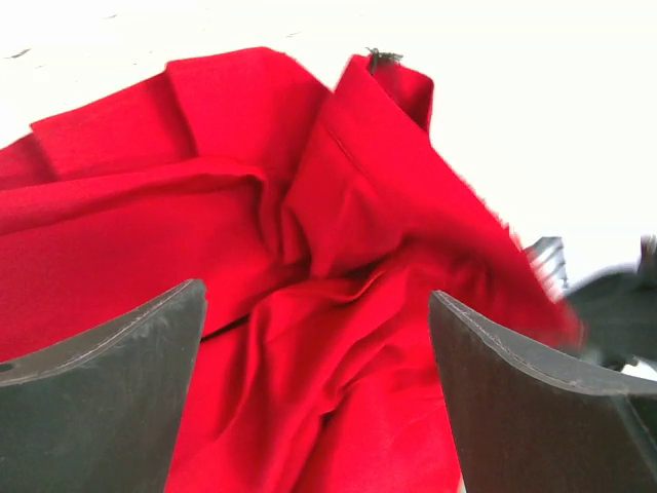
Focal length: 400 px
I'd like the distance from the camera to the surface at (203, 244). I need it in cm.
About 24.1 cm from the camera.
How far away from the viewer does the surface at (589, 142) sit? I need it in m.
That's 0.578 m.
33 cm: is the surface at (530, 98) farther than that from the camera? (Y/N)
Y
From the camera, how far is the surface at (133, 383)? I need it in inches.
I'd estimate 3.8 in.
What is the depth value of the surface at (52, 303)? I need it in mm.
I'd say 195 mm.
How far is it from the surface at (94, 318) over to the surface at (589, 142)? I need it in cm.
~65.1 cm
